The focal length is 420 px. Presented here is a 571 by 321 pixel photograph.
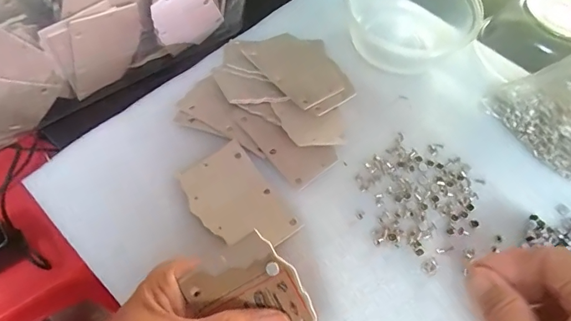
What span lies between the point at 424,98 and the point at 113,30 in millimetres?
253

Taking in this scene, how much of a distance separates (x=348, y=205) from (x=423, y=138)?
0.089m

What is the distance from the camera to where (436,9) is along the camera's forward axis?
0.382m

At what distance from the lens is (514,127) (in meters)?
0.336

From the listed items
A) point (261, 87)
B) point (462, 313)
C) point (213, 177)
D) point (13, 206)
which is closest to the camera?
point (462, 313)

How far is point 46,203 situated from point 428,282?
0.886ft

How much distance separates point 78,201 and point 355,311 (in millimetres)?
206

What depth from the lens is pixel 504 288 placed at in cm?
21.0

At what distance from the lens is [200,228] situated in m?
0.289

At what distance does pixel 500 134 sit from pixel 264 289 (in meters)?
0.241

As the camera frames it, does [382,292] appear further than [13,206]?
No

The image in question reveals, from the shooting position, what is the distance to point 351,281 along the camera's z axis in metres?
0.275

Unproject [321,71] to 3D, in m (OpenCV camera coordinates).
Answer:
(0.030, -0.073, 0.341)

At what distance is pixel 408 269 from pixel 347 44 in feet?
0.659

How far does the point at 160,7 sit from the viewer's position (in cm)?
31.2

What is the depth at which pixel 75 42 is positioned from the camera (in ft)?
0.952

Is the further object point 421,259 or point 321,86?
point 321,86

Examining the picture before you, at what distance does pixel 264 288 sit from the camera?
0.690 ft

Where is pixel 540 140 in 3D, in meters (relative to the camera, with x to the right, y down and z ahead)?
(0.200, -0.015, 0.326)

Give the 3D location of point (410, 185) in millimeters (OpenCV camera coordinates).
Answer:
(94, 18, 311)

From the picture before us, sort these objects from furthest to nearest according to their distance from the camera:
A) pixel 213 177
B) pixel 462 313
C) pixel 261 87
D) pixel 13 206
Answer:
1. pixel 13 206
2. pixel 261 87
3. pixel 213 177
4. pixel 462 313

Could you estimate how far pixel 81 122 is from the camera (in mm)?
350

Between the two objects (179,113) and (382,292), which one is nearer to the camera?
(382,292)
